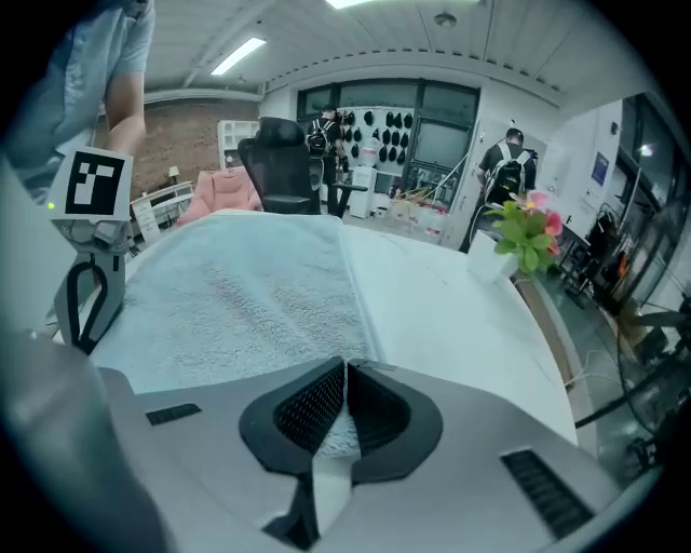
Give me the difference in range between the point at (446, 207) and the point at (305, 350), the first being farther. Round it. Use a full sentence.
Behind the point at (305, 350), at a greater camera distance, sits the point at (446, 207), by 2.22 m.

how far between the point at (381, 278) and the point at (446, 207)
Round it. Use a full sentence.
The segment joining the point at (381, 278) and the point at (446, 207) has a length of 2.94 m.

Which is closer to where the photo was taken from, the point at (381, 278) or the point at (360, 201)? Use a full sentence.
The point at (381, 278) and the point at (360, 201) differ in depth, and the closer of them is the point at (381, 278).

